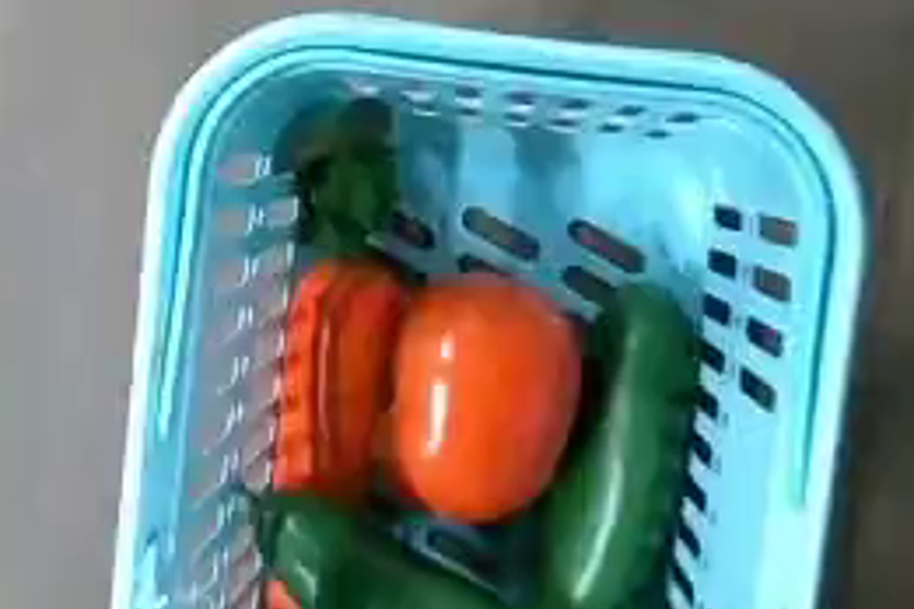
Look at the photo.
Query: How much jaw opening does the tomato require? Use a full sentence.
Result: Measured across, the tomato comes to 6.6 centimetres.
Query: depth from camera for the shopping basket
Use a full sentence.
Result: The shopping basket sits 39.9 centimetres from the camera.
